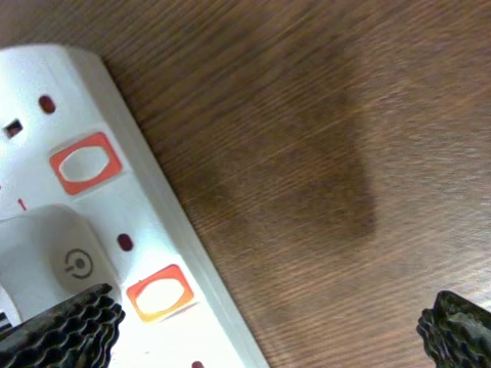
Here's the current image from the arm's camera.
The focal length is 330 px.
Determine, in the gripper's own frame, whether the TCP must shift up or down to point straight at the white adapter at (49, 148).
up
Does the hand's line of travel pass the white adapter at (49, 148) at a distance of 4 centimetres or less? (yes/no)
no
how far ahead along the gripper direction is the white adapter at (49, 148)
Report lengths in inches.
1.5 inches
